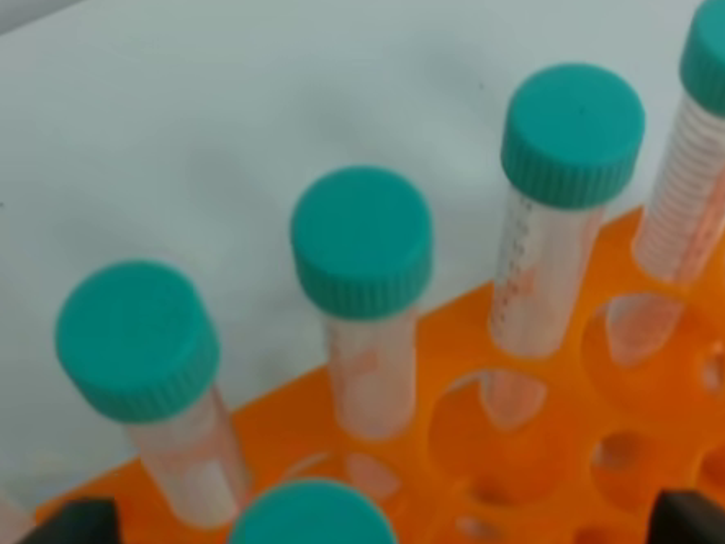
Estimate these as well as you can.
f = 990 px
[request] distance from camera to the spot at 115,140? Round it.
[reply] 31 centimeters
[request] Depth difference? the spot at 445,77 vs. the spot at 640,366. Round it.
[reply] 9 centimeters
[request] Out of the spot at 251,389 and the spot at 110,143, which is closer in?
[reply] the spot at 251,389
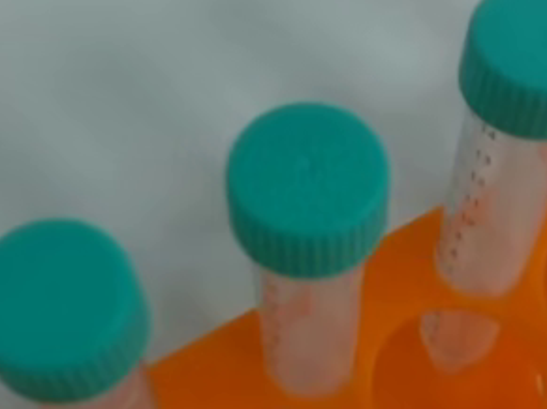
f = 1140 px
[request] distance from camera to the spot at 453,291? Round it.
[reply] 21 centimeters
[request] Out of the spot at 162,19 and the spot at 57,333, which is closer in?
[reply] the spot at 57,333
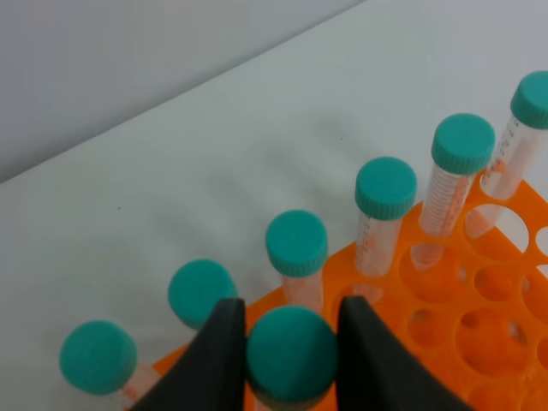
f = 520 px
[request] distance from camera to the spot at 2,307? Round it.
[reply] 30 centimeters
[request] Out of the spot at 257,365 and the orange test tube rack at pixel 479,335, which is closer in?
[reply] the spot at 257,365
